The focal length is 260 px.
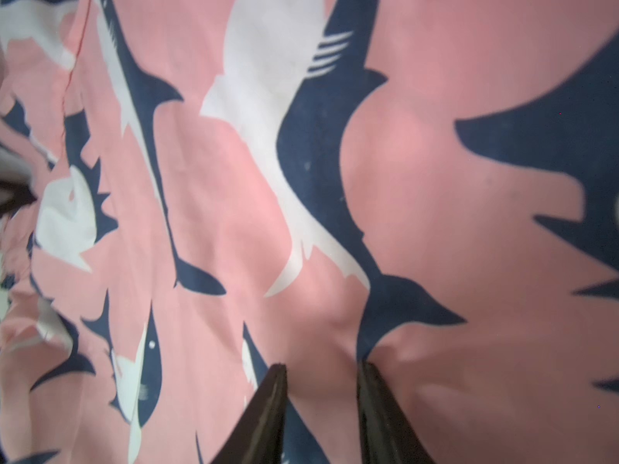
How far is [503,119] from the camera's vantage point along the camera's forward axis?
65 mm

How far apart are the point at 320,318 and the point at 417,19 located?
97 mm

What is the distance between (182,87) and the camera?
11.8 centimetres

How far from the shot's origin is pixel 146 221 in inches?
6.12

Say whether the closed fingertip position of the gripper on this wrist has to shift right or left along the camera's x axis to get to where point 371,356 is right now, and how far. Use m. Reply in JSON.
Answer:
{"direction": "right", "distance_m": 0.021}

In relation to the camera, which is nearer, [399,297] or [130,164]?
[399,297]

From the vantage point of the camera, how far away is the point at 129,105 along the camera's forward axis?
0.146m

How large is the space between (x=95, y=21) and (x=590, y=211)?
0.225 metres

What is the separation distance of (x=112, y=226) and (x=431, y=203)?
194 mm

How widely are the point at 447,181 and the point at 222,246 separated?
9.4 cm

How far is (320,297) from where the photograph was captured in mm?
105

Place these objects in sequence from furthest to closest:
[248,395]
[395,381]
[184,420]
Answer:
[184,420]
[248,395]
[395,381]

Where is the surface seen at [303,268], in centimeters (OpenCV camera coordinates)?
(-0.2, 1.4, 10.6)

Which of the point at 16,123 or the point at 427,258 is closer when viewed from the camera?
the point at 427,258

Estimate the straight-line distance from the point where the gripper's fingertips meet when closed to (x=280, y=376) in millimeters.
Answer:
16

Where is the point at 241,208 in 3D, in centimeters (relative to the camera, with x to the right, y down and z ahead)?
(-2.9, -0.9, 11.1)

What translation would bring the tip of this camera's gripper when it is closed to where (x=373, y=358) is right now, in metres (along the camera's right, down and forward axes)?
(0.022, -0.004, 0.006)

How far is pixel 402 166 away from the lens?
81mm

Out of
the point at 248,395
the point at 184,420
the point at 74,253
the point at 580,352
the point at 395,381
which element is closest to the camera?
the point at 580,352

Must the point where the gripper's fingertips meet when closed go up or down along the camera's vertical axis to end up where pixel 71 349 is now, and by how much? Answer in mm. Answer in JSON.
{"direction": "down", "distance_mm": 41}

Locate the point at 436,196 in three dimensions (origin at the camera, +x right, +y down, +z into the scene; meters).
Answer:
(0.039, -0.010, 0.079)

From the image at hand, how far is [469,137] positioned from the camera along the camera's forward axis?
0.070m

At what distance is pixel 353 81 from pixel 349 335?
86 millimetres

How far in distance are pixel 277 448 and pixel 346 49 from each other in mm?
123

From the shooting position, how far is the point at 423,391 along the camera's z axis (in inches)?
3.67

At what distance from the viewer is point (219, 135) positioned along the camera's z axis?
0.110m

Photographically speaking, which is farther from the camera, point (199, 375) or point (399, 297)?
point (199, 375)
